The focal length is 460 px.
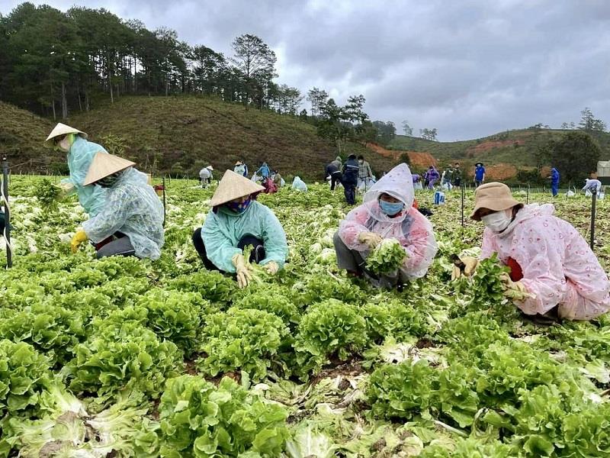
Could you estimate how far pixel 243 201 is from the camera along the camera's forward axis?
221 inches

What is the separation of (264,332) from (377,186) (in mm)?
2289

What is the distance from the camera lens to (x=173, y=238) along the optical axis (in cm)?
924

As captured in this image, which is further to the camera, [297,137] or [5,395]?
[297,137]

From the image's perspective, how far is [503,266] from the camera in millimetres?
3955

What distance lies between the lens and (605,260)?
7934mm

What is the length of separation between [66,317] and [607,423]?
387 cm

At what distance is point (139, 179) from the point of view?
21.0ft

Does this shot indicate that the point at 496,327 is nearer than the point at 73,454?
No

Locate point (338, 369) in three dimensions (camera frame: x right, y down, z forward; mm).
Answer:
(278, 1145, 3785)

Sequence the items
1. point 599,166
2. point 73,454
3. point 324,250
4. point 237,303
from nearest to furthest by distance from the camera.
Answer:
1. point 73,454
2. point 237,303
3. point 324,250
4. point 599,166

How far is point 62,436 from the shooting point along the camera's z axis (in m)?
2.67

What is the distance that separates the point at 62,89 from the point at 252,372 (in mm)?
76765

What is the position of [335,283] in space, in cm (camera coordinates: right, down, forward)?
(34, 60, 505)

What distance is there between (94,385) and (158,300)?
3.30ft

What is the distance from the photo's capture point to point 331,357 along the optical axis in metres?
4.01

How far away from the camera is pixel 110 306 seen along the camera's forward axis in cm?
439

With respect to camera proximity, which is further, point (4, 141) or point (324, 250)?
point (4, 141)

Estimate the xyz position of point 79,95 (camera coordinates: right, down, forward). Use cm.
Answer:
(-3588, -2131, 7362)

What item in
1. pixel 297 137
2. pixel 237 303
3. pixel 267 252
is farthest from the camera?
pixel 297 137

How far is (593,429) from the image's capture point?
2340mm

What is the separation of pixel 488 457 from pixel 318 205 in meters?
16.2

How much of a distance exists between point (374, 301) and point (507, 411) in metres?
2.46
